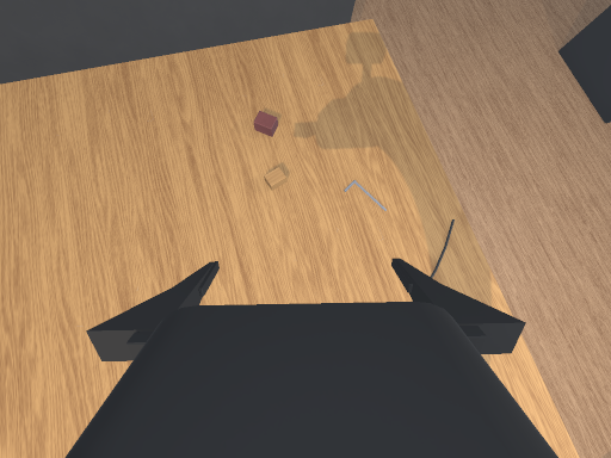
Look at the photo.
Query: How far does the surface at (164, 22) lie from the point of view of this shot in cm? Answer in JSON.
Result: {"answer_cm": 52.5}
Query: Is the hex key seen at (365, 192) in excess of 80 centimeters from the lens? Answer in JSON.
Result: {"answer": false}
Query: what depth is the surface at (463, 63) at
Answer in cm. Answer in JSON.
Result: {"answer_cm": 143.2}
